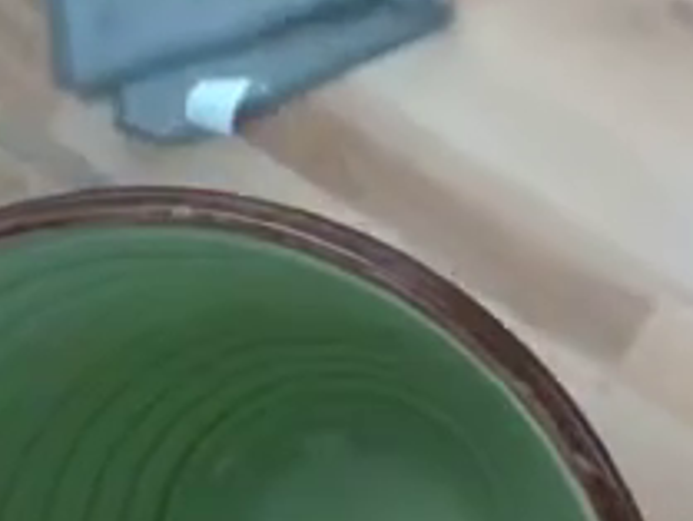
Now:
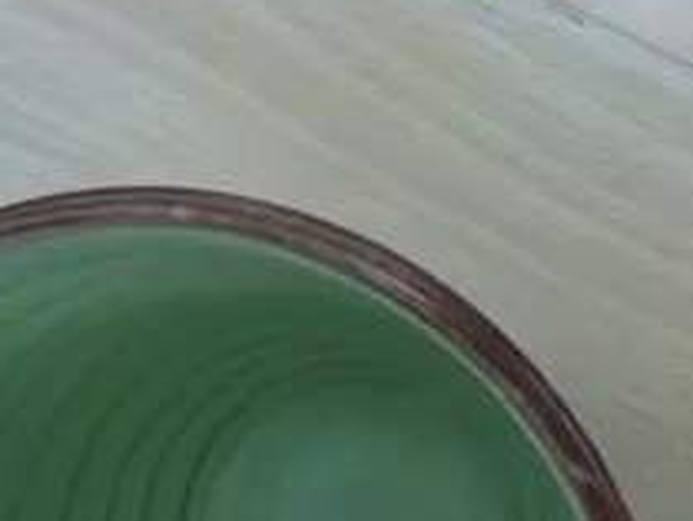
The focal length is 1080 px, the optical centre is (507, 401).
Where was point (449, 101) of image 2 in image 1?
out of view
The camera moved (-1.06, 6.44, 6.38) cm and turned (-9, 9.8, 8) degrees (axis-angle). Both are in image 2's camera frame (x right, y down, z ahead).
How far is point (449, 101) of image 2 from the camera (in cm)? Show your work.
Same point in image 1: out of view, so can't triangulate
Depth ~ 18.5 cm
